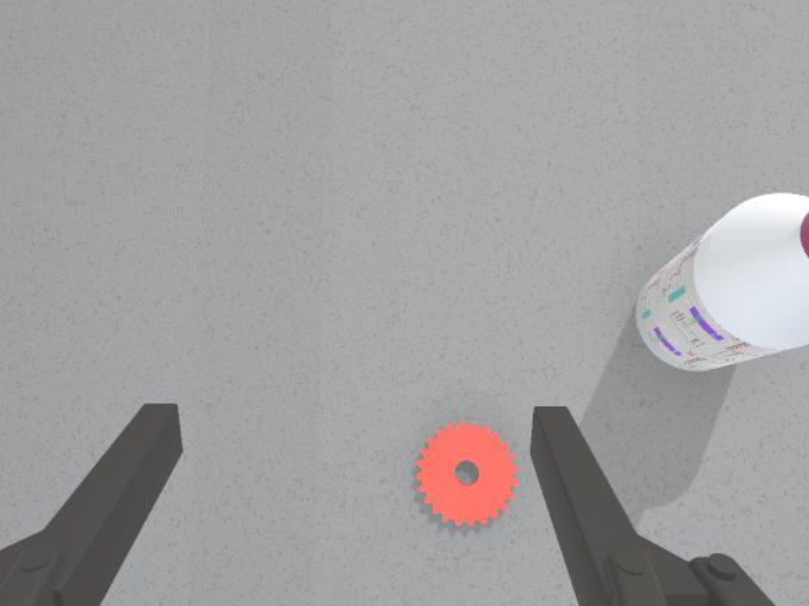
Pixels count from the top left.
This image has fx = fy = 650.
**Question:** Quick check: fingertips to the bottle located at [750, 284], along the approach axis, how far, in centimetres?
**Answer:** 11.0

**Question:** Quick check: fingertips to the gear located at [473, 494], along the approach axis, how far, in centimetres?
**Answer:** 17.6

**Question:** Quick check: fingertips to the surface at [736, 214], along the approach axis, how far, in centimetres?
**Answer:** 13.6

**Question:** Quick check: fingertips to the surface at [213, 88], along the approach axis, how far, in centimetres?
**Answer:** 35.3

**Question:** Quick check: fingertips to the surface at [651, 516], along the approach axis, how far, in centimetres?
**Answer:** 17.0

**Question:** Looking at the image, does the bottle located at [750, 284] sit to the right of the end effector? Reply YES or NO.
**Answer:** YES

